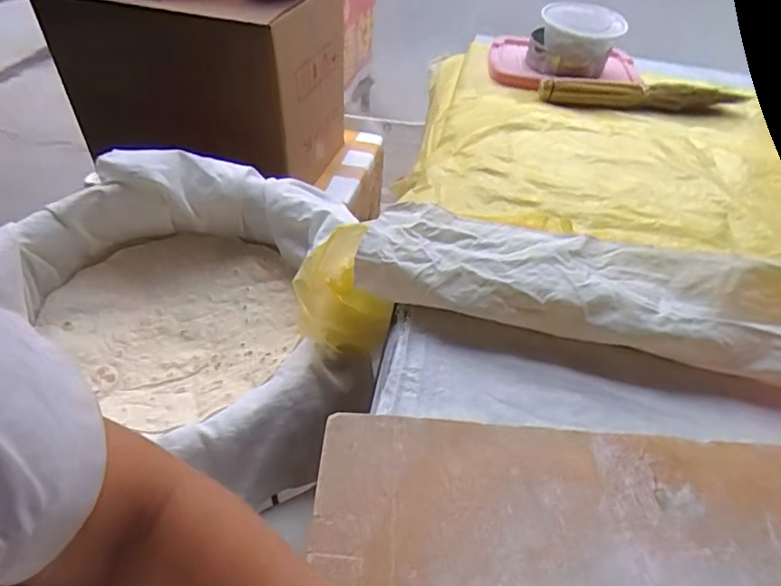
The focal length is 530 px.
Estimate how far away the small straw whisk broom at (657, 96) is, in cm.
88.2
